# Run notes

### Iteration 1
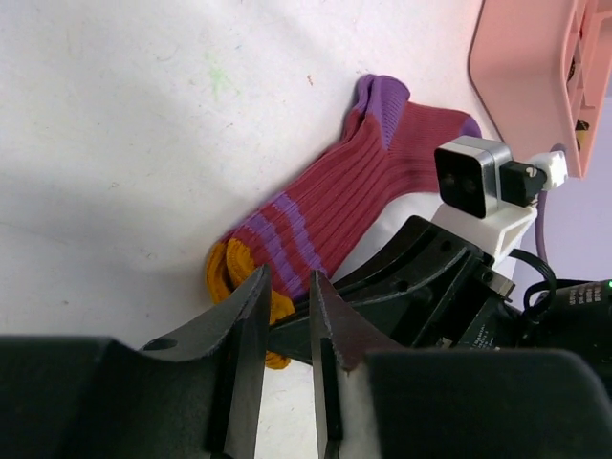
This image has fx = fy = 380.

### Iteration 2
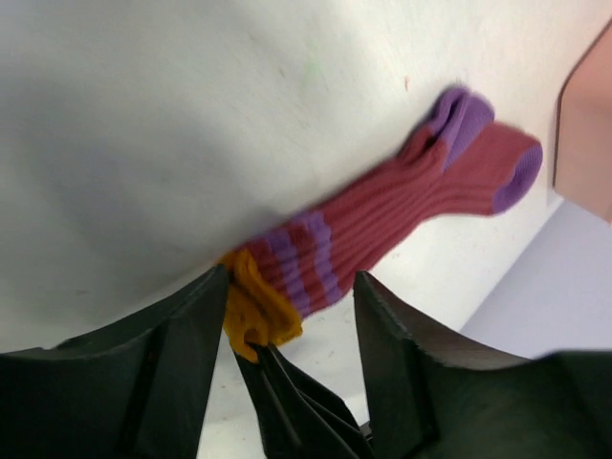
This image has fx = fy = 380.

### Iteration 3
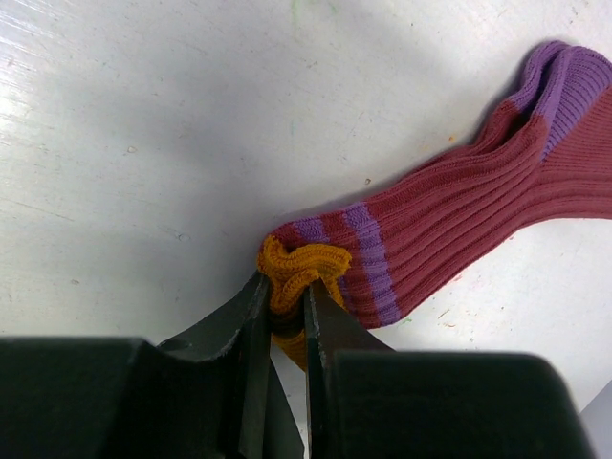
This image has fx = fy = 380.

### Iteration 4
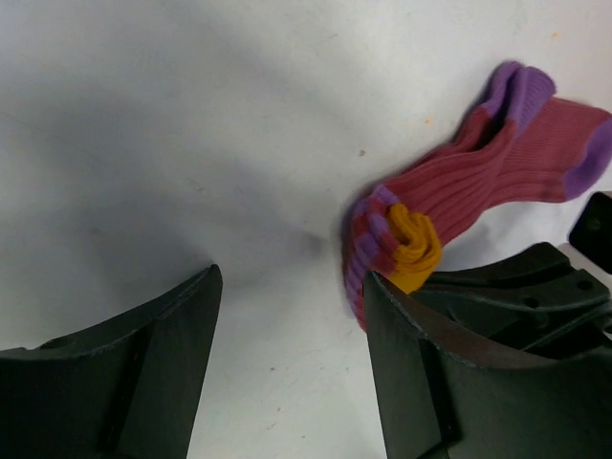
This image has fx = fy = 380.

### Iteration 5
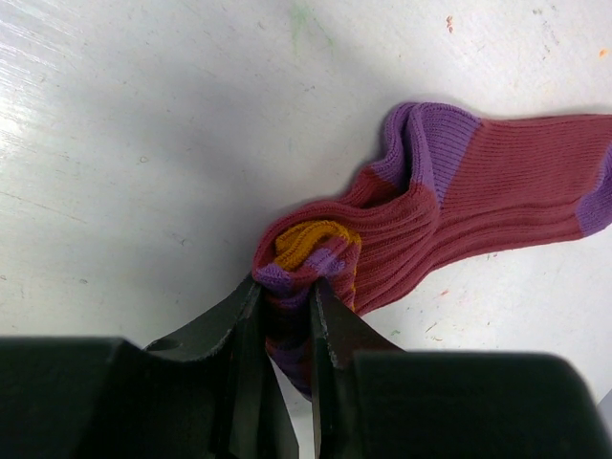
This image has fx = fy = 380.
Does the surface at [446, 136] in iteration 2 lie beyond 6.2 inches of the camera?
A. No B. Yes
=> B
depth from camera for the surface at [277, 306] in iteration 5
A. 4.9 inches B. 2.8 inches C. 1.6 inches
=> A
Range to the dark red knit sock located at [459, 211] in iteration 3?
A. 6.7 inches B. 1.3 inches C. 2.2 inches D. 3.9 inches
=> A
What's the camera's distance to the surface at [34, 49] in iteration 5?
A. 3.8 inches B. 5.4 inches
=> A
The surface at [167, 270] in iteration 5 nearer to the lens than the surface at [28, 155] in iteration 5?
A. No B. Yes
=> A
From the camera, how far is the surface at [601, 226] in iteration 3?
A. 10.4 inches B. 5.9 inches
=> A
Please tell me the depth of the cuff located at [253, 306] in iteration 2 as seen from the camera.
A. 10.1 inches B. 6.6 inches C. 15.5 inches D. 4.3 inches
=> B
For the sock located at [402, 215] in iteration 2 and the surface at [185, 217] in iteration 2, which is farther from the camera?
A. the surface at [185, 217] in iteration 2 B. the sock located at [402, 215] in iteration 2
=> B
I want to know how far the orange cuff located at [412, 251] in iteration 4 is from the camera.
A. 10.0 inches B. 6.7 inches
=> B
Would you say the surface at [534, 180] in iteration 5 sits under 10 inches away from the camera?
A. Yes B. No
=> A
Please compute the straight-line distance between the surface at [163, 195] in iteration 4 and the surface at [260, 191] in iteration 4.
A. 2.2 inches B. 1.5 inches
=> B
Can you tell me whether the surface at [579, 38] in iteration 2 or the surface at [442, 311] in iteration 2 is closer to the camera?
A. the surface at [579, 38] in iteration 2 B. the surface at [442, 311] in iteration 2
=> A
